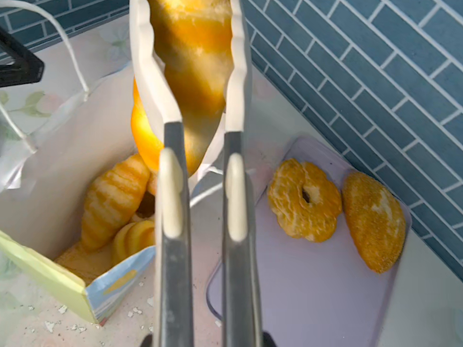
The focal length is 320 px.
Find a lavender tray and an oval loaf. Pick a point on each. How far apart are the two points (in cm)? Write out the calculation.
Lavender tray: at (322, 311), depth: about 52.8 cm
Oval loaf: at (371, 220), depth: about 54.6 cm
Difference across the image: about 16.4 cm
Depth difference = 54.6 - 52.8 = 1.8 cm
Distance = sqrt(difference across the image^2 + depth difference^2) = sqrt(16.4^2 + 1.8^2) = 16.5 cm
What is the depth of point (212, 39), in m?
0.141
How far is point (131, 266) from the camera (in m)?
0.245
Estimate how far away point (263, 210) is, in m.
0.586
